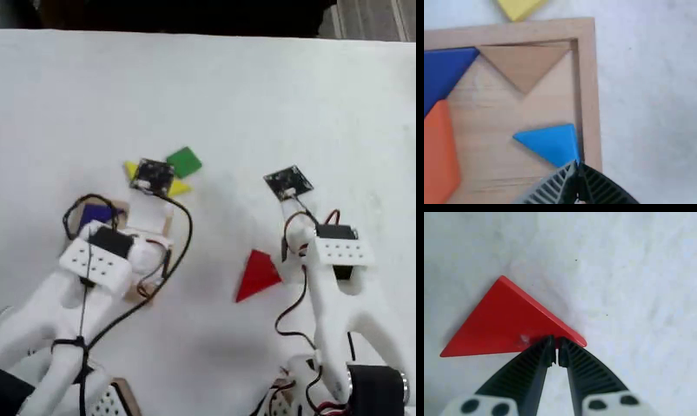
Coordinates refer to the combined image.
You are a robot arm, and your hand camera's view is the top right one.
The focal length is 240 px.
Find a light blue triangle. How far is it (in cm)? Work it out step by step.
Location: (551, 144)
Endpoints: (543, 128), (549, 162)
Apparent span = sqrt((549 - 543)**2 + (162 - 128)**2) = 35 px
Real span ~ 2.0 cm
Distance = focal length * real span / apparent span = 240 * 2.0 / 35 = 13.7 cm
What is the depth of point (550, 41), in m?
0.124
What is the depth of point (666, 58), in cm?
13.1
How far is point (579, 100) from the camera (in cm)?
13.3
